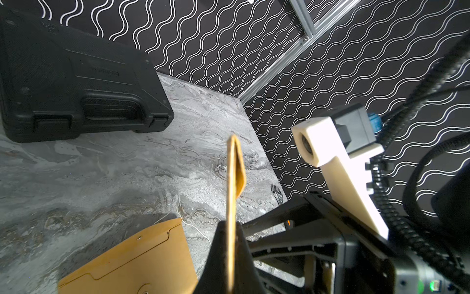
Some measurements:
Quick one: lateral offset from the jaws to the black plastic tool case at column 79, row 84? 22.8 centimetres left
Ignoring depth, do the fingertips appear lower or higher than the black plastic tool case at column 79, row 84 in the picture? lower
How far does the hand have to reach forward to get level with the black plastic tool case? 19.2 centimetres
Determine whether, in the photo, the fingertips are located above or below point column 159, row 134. below
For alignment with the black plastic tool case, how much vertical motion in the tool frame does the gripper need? 4.6 centimetres up
